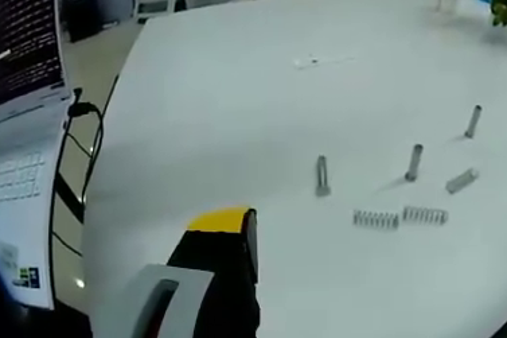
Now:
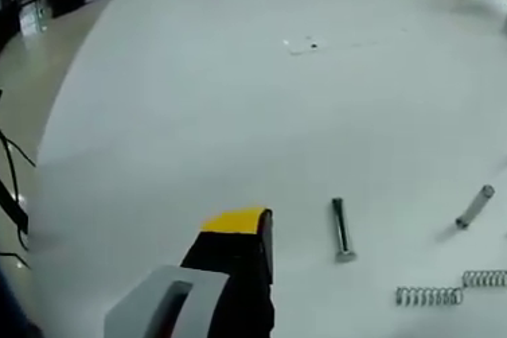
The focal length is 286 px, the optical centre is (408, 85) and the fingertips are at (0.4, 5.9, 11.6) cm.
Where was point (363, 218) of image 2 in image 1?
[344, 181]
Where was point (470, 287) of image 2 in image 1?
[409, 218]
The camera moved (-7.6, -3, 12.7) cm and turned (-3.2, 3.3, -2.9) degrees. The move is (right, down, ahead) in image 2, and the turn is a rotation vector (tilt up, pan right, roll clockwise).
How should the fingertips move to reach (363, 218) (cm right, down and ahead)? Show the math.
Same point in image 1: (344, 181)
Lens distortion: too large to triangulate
Depth ≈ 23.4 cm
Right of the camera ≈ -4.0 cm
Down from the camera ≈ 11.9 cm
Offset = (right, down, depth) − fingertips = (-4.0, 11.9, 23.4) − (0.4, 5.9, 11.6) = (-4.4, 6.0, 11.8) cm
Would the fingertips close on that exact spot? no
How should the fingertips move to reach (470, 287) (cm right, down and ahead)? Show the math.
Same point in image 1: (409, 218)
Lens distortion: too large to triangulate
Depth ≈ 19.4 cm
Right of the camera ≈ 5.2 cm
Down from the camera ≈ 17.1 cm
Offset = (right, down, depth) − fingertips = (5.2, 17.1, 19.4) − (0.4, 5.9, 11.6) = (4.8, 11.2, 7.8) cm
Would the fingertips close on that exact spot? no
